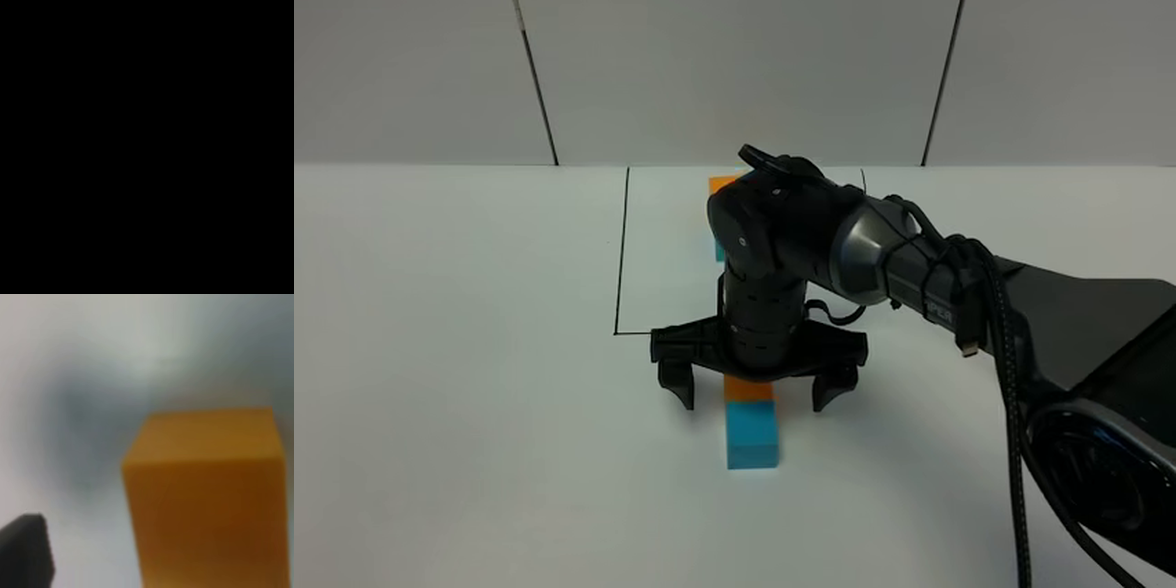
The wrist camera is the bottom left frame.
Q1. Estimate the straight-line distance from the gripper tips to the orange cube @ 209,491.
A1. Around 1 centimetre, I'd say.

